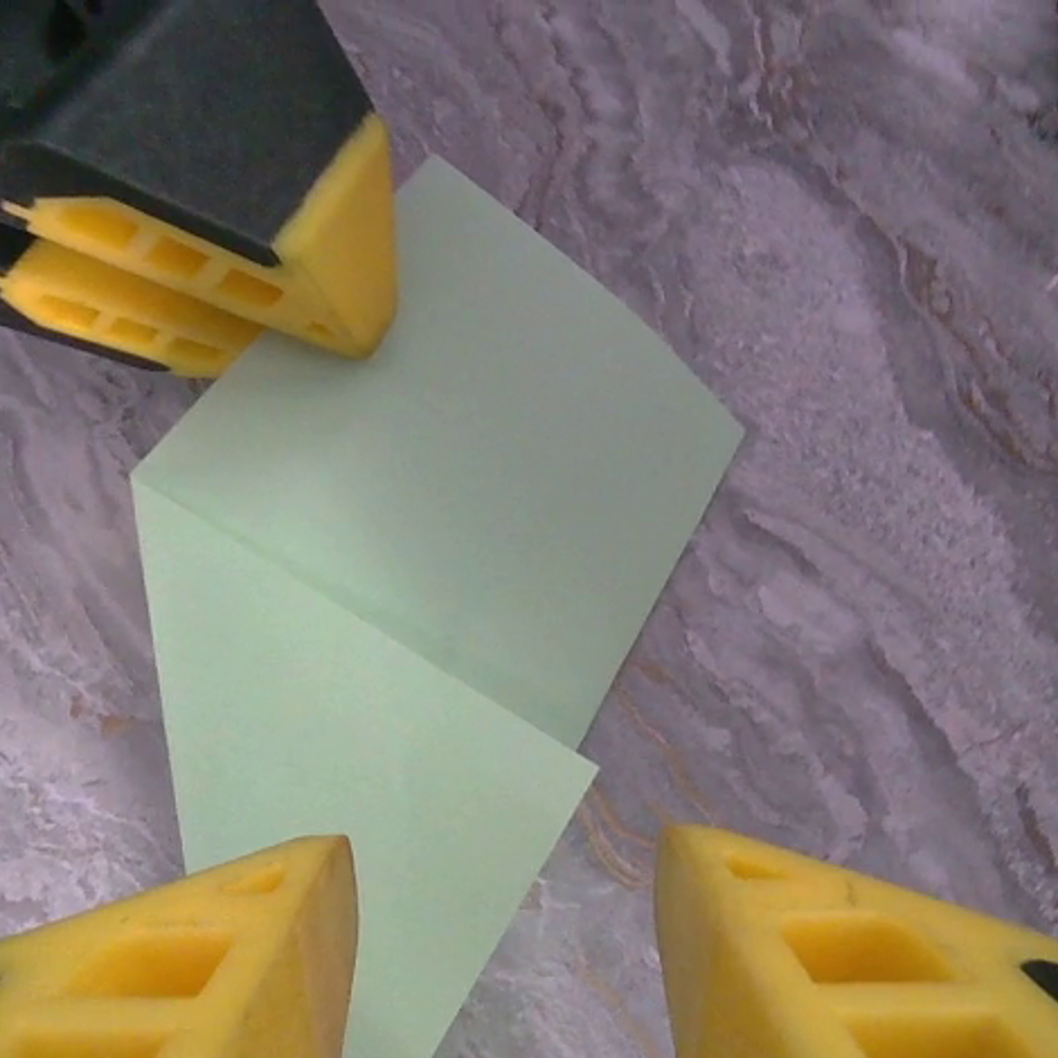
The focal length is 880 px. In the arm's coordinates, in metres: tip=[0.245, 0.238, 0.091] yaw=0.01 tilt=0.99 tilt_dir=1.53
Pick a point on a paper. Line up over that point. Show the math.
Paper: pixel (413, 550)
Where the gripper would land: (473, 954)
Offset right in the image: about -0.013 m
Offset up in the image: about 0.072 m
Image right, in the arm's axes = (cos(yaw), sin(yaw)) = (cos(0.01), sin(0.01)) = (1.000, 0.010)
Image up, in the arm's axes = (-sin(yaw), cos(yaw)) = (-0.010, 1.000)
Move = offset right * image right + offset up * image up = -0.013 * (1.000, 0.010) + 0.072 * (-0.010, 1.000) = (-0.014, 0.072) m
Target = tip + move = (0.245, 0.238) + (-0.014, 0.072) = (0.231, 0.310) m
Length of the move = sqrt((-0.014)^2 + 0.072^2) = 0.073 m
Lined up to begin with (within 0.02 m)? 0.073 >= 0.02, so no
